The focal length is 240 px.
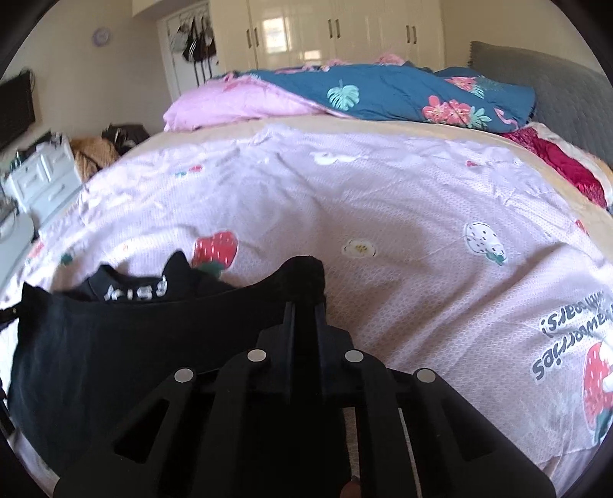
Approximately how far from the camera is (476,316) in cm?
14.2

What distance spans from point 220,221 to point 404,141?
390 mm

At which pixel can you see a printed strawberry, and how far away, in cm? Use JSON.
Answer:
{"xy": [214, 248], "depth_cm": 23.5}

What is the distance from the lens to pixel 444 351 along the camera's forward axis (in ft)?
0.434

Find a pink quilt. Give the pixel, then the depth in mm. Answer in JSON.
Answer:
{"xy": [237, 104], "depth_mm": 815}

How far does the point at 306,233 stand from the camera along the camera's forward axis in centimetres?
24.3

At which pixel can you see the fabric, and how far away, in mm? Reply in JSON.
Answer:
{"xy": [126, 345], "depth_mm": 143}

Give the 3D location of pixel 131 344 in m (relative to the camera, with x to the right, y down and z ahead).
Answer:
(-0.144, 0.077, 0.145)

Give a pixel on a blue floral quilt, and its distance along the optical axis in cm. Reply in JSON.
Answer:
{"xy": [387, 90], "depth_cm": 60.2}

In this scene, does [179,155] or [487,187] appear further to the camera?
[179,155]

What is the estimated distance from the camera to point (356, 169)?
1.075 ft

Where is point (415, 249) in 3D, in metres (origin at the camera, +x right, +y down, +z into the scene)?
(0.105, -0.003, 0.207)

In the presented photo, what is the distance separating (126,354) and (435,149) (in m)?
0.553

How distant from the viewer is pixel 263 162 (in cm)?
39.2

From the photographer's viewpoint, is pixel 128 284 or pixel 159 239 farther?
pixel 159 239

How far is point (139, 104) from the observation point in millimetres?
1773

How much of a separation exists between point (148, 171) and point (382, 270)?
0.537m

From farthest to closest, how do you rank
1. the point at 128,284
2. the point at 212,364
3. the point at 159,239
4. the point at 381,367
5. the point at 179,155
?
1. the point at 179,155
2. the point at 159,239
3. the point at 128,284
4. the point at 212,364
5. the point at 381,367

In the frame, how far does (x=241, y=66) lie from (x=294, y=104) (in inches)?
70.77

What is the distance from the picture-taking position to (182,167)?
1.396 ft

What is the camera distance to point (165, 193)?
0.352 metres

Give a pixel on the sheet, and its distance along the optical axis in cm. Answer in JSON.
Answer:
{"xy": [383, 213], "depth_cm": 25.2}
